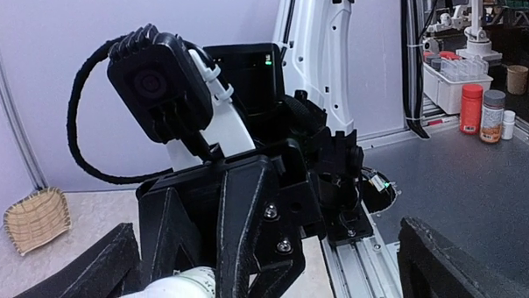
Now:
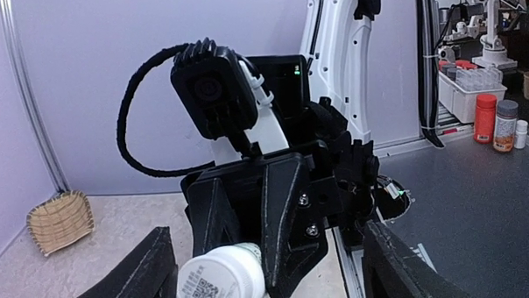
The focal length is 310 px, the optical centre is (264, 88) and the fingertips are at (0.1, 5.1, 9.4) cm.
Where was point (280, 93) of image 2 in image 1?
[250, 86]
